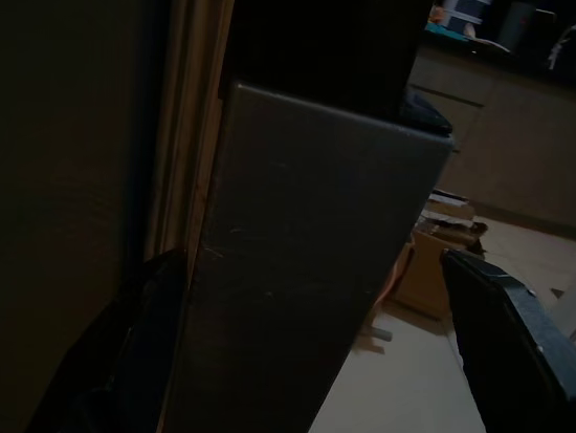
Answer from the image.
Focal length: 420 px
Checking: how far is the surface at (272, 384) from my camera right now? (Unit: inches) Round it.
5
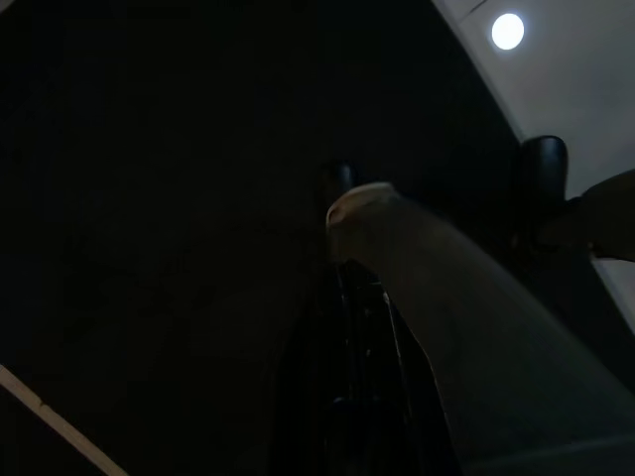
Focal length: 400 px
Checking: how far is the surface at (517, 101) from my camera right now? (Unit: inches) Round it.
23
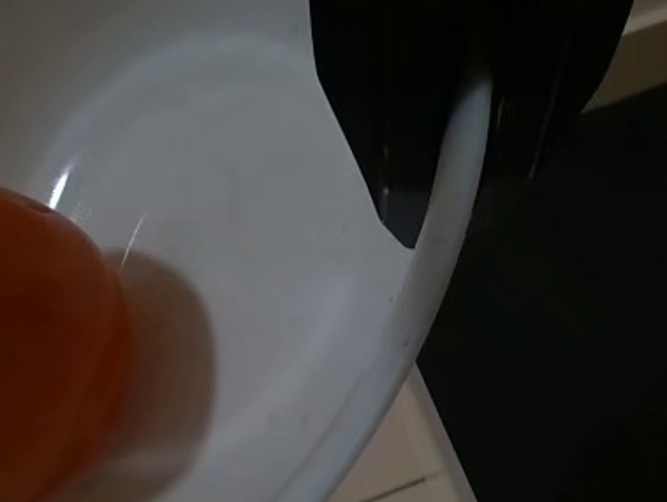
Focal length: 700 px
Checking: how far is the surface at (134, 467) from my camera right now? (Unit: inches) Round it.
5
